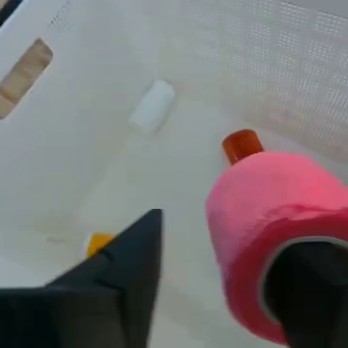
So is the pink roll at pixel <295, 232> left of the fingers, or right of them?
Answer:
right
